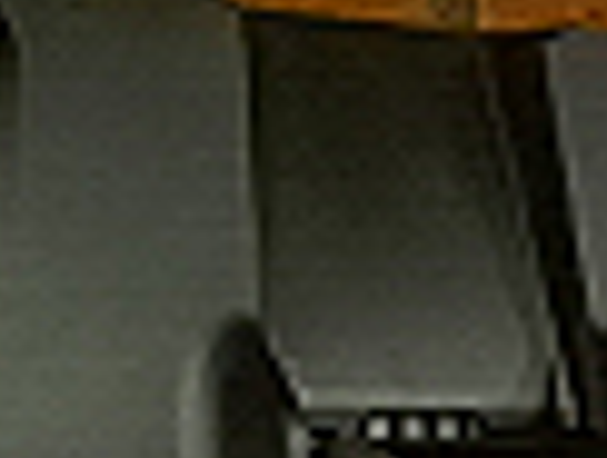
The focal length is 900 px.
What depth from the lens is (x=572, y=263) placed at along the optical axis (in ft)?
1.75

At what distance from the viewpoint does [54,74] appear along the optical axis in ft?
1.45

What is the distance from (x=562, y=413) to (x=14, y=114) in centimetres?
33.5

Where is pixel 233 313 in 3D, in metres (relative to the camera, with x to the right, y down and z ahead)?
(-0.035, 0.042, 0.452)

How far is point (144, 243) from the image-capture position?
17.55 inches

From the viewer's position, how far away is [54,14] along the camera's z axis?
17.59 inches

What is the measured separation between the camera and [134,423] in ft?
1.40

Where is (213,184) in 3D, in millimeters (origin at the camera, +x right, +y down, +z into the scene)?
(-47, -23, 466)

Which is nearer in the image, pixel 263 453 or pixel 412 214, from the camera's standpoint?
pixel 263 453

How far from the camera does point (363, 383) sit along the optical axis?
19.51 inches

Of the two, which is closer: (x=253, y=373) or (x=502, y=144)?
(x=253, y=373)

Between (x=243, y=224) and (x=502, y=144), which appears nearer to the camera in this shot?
(x=243, y=224)

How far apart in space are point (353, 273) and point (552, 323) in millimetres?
117

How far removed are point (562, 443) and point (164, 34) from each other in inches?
10.67

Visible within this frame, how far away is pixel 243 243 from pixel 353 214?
78 mm

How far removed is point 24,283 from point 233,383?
0.11 meters

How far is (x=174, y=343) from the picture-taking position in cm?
44.0

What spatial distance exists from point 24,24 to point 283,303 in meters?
0.20

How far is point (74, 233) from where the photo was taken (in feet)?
1.43

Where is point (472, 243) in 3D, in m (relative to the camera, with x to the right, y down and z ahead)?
(0.092, 0.008, 0.534)

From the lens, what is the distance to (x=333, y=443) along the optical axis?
39.1 cm
